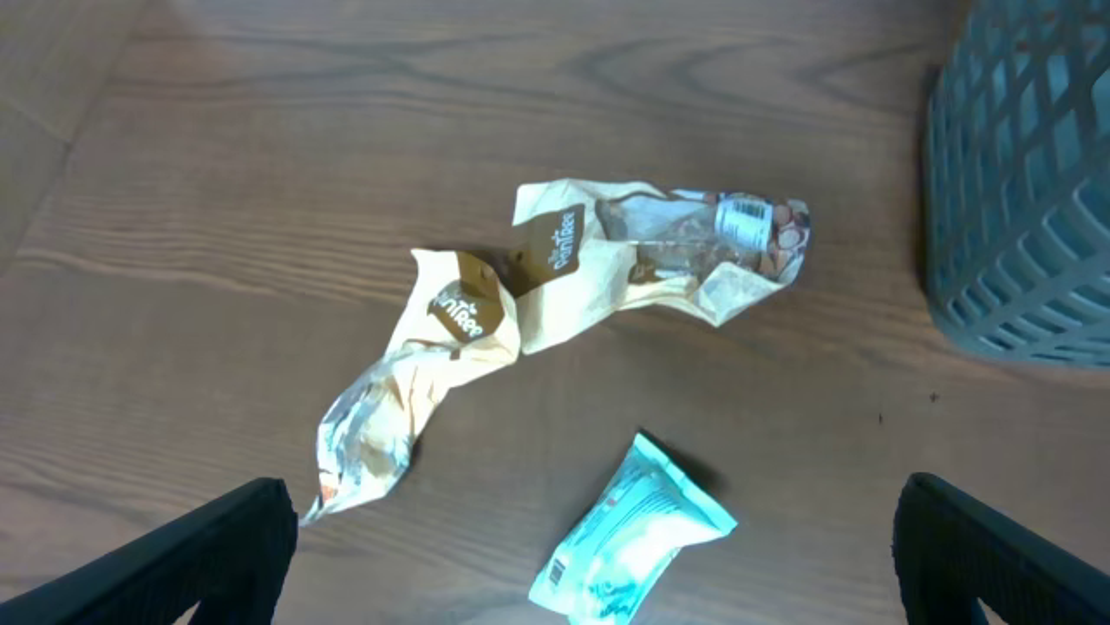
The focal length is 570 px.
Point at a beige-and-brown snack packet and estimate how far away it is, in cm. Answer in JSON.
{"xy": [457, 337], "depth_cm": 39.2}
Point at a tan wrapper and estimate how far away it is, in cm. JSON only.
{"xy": [580, 275], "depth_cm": 39.0}
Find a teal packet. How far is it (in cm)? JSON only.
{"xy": [652, 514], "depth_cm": 33.9}
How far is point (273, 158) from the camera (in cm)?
52.9
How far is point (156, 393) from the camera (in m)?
0.460
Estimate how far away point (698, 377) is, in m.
0.403
